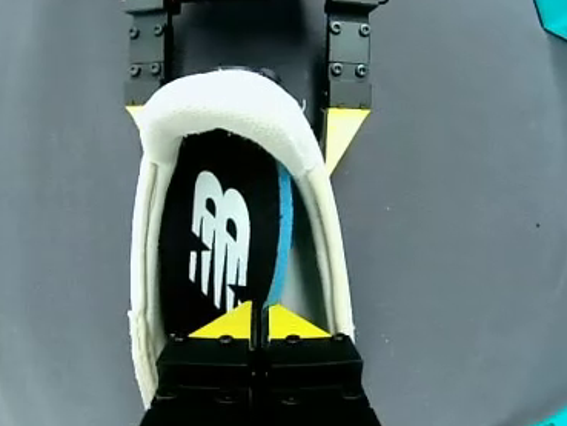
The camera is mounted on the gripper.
[INFO] the insole at pixel (x=217, y=228) vs the point at (x=200, y=360) nearer: The point at (x=200, y=360).
[INFO] the point at (x=62, y=394) vs the point at (x=346, y=93) nearer: The point at (x=346, y=93).
[INFO] the insole at pixel (x=217, y=228) ↔ the point at (x=200, y=360) distance: 5.2 centimetres.
[INFO] the point at (x=135, y=160) distance from lens: 18.3 centimetres.
[INFO] the point at (x=530, y=262) depth estimate: 19.9 centimetres.
[INFO] the point at (x=530, y=262) to the point at (x=517, y=283) dist: 2.1 centimetres.
[INFO] depth at the point at (x=222, y=40): 17.8 centimetres.
